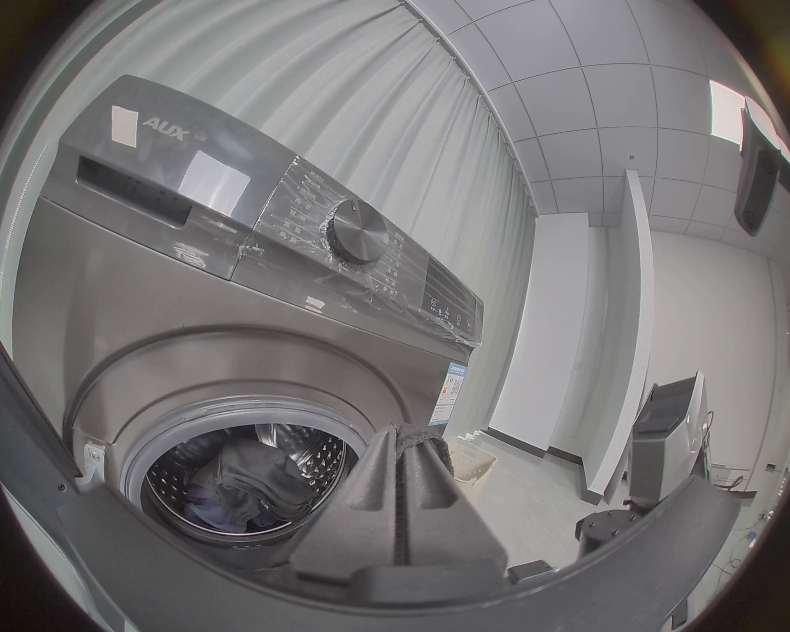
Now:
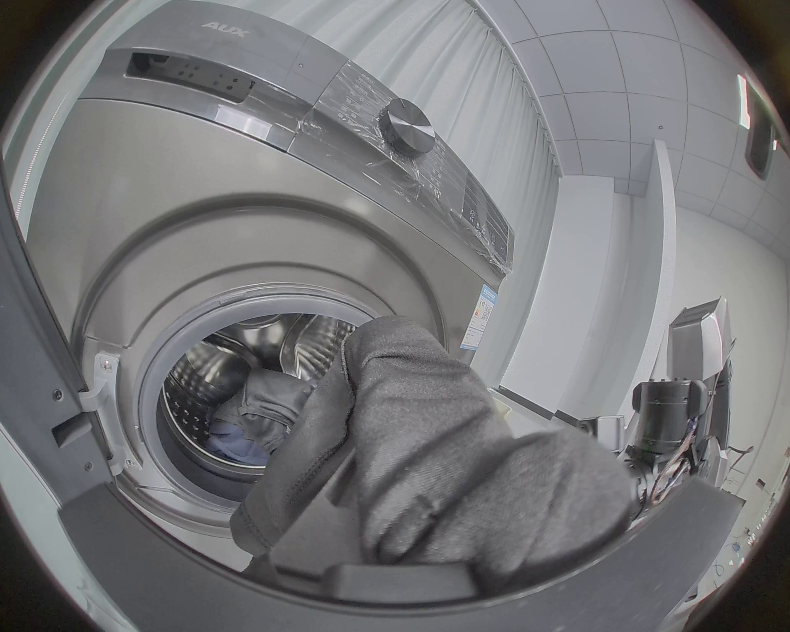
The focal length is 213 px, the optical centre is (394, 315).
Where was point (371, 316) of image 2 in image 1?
[329, 417]
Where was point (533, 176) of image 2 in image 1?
[509, 220]
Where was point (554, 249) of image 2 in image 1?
[534, 288]
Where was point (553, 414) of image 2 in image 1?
[545, 451]
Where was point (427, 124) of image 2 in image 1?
[380, 225]
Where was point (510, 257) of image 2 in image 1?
[479, 328]
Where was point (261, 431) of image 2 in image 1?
[236, 501]
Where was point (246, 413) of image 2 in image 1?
[222, 483]
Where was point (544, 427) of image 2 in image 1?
[536, 466]
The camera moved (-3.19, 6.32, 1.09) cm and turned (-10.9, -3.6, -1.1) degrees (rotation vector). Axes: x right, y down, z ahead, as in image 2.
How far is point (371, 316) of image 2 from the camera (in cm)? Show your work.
Same point in image 1: (329, 417)
Lens distortion: too large to triangulate
Estimated depth: about 21.2 cm
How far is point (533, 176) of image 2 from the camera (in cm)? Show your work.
Same point in image 1: (509, 220)
Lens distortion: too large to triangulate
Estimated depth: about 150.4 cm
